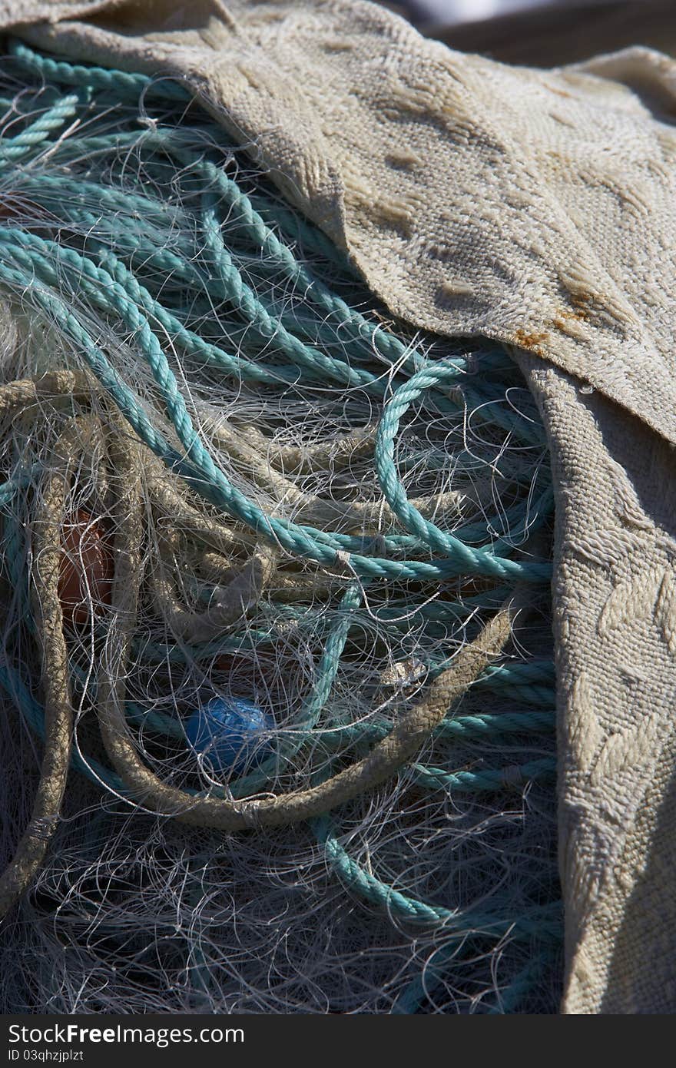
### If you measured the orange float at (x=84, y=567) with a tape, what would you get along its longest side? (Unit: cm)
5.0

